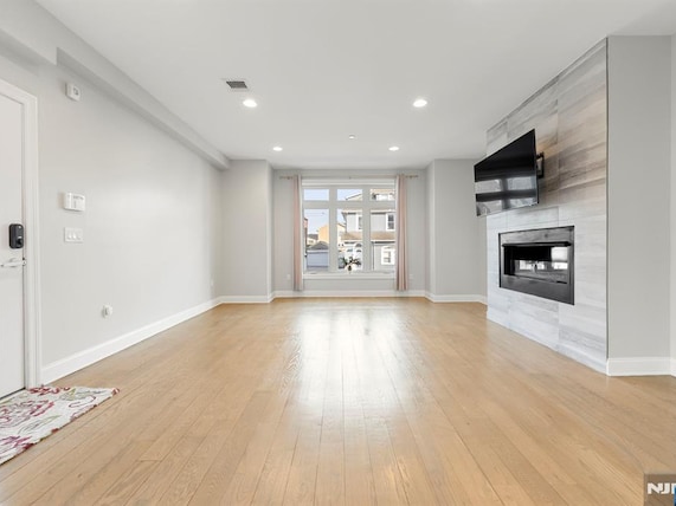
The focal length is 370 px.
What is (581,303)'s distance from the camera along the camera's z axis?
127 inches

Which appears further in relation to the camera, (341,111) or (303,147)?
(303,147)

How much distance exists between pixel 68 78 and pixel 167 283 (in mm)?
2582

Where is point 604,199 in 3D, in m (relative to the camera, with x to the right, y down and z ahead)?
(2.13, -0.43, 2.95)

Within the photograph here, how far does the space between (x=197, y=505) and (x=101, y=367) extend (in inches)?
90.6

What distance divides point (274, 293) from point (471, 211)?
172 inches

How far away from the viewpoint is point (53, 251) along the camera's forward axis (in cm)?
290

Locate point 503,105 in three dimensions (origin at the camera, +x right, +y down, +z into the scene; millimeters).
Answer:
(1956, -1740, 4370)

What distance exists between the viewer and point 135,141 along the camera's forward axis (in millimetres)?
4081

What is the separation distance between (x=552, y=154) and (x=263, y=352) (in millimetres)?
3450

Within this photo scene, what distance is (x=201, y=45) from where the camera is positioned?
3.05 m

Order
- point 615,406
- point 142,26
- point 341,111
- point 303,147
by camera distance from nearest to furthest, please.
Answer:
point 615,406
point 142,26
point 341,111
point 303,147

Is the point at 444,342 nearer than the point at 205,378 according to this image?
No

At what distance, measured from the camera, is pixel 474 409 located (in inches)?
89.7

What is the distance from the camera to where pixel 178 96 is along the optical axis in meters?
4.07

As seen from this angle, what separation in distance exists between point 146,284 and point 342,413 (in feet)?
10.3

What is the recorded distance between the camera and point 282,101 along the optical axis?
418cm

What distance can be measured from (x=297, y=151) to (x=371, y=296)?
11.2ft

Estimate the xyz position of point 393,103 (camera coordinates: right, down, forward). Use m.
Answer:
(0.64, -1.74, 4.30)

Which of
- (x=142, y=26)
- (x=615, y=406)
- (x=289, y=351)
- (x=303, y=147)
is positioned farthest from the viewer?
(x=303, y=147)

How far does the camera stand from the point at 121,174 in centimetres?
380

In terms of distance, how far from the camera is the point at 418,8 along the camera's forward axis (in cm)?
259

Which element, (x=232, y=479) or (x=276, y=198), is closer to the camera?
(x=232, y=479)
